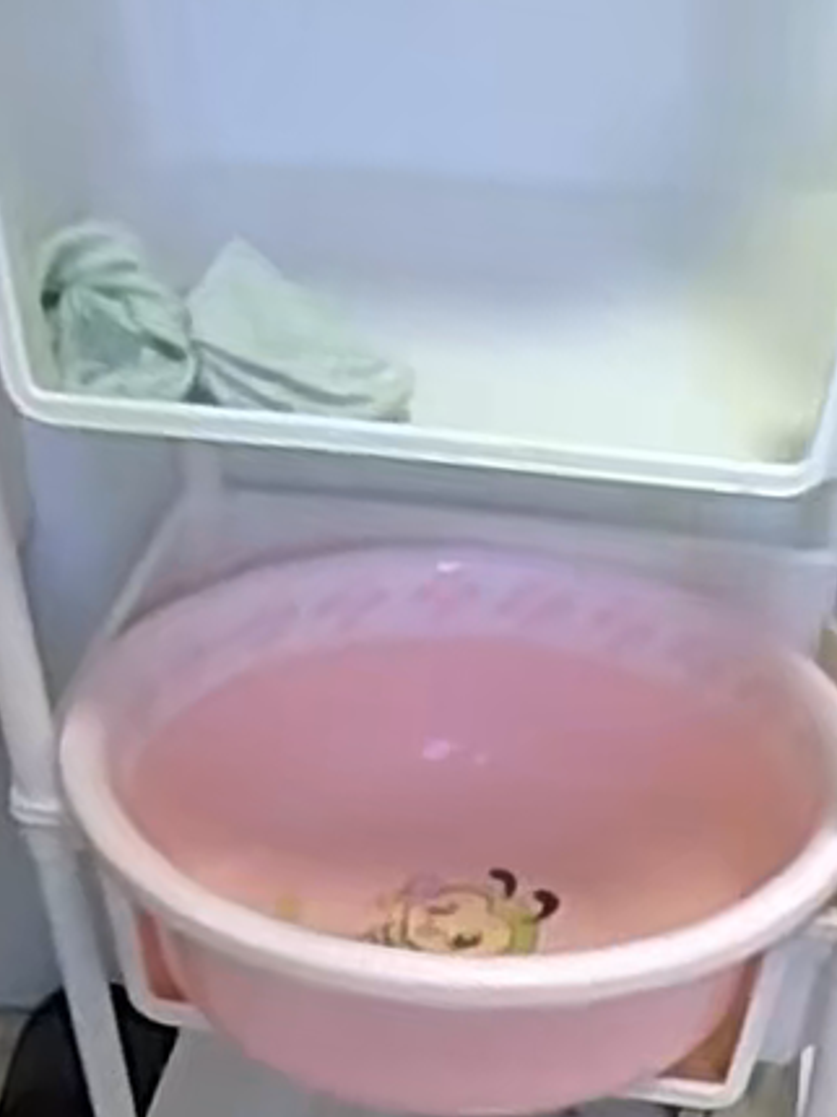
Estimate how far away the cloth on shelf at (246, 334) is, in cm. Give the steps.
Edges: (48, 340), (411, 374)
Real size ≈ 11.4 cm
Size in pixels = sqrt((411 - 48)^2 + (374 - 340)^2) = 365 px
Focal length ≈ 1840 px
Distance from the camera = focal length * real size / size in pixels = 1840 * 11.4 / 365 = 57.5 cm
